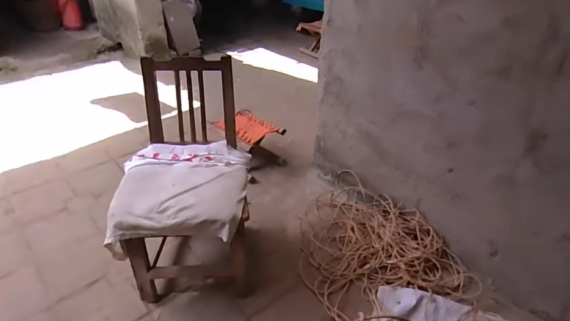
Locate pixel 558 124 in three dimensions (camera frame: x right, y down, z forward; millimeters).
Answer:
(658, -86, 876)

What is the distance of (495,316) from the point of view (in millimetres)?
1087

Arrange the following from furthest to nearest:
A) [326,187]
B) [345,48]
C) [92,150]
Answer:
[92,150] > [326,187] > [345,48]

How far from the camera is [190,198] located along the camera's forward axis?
92.8 centimetres

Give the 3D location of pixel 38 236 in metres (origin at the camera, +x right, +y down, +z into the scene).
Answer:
(-0.895, 0.275, 1.319)

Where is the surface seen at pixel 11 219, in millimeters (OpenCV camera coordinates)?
(-1017, 219, 1355)

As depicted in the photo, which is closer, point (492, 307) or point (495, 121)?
point (495, 121)

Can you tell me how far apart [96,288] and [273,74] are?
1957mm

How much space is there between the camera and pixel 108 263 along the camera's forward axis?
120.4 centimetres

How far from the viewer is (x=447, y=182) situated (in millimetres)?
1181

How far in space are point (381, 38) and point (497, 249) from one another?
2.478ft

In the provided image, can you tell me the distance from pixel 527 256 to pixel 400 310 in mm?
409

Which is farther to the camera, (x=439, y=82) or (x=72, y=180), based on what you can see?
(x=72, y=180)

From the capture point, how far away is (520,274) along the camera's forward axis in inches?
43.48

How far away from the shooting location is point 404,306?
3.551 ft

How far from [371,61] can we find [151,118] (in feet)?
2.371

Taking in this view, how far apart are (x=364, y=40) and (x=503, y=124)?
48.9 centimetres

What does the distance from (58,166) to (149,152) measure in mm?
838

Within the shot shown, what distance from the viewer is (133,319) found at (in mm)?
1023

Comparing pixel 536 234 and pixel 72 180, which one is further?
pixel 72 180

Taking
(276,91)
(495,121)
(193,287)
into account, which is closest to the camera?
(495,121)

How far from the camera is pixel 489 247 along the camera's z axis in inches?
45.57

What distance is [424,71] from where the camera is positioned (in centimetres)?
106.7
